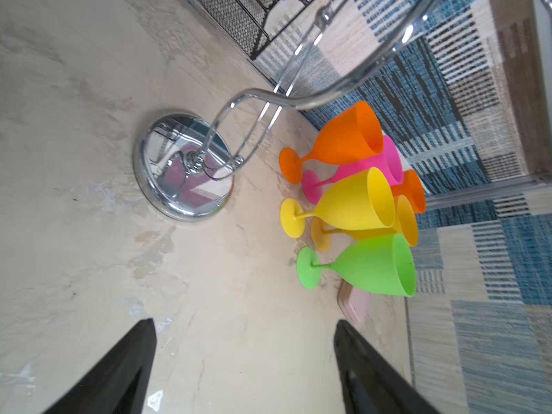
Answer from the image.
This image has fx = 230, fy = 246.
is point <345, 270> closer than 0.2 meters to the camera
No
Depth difference? point <313, 204> vs. point <377, 399>. [m]
0.460
What's the spatial distance between point <377, 399> and point <345, 270> in m?
0.332
Can you tell how far point <186, 292> is from the camera in m?
0.286
Point <6, 279> further away than point <396, 133>?
No
Give me the depth of point <258, 356>. [m]
0.347
